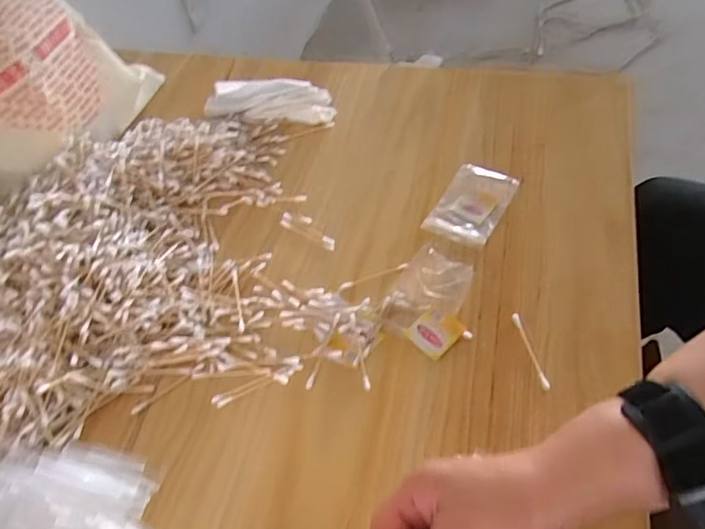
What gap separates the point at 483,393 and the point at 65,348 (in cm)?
37.9

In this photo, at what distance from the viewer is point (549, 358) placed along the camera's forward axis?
454 millimetres

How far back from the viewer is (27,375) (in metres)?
0.463

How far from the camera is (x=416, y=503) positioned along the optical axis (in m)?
0.321

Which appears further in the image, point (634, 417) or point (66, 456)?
point (66, 456)

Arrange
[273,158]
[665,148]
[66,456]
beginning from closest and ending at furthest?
[66,456], [273,158], [665,148]

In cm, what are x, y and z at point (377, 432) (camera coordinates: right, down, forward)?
(2.1, 14.0, 43.6)

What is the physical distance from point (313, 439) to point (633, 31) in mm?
1616

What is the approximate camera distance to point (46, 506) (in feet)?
1.301

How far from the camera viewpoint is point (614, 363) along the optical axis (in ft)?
1.529

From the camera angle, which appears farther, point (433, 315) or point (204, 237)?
point (204, 237)

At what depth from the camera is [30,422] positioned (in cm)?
44.9

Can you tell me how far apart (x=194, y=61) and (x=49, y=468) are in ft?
1.876

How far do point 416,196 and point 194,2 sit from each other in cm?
72.5

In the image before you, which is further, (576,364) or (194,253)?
(194,253)

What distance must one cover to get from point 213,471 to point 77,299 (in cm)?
20.9

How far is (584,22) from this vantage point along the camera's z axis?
1.558 m

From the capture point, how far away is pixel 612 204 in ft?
1.766

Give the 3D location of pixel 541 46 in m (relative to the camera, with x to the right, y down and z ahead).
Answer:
(0.551, -0.633, 1.524)

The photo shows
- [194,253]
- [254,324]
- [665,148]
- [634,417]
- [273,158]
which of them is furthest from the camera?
[665,148]

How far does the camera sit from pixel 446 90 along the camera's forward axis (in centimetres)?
67.0

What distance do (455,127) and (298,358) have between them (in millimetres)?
339

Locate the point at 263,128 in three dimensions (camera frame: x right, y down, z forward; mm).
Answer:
(-113, -174, 670)
